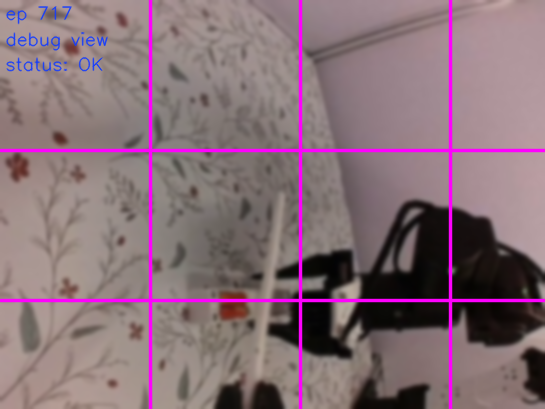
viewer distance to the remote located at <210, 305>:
0.303 m
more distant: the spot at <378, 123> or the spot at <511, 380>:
the spot at <378, 123>
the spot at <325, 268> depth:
0.359 m
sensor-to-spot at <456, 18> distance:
0.779 m
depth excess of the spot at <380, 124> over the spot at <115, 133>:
0.584 m
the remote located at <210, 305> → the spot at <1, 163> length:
0.189 m
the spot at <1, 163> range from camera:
0.183 m
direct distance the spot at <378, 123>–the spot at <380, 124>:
0.006 m
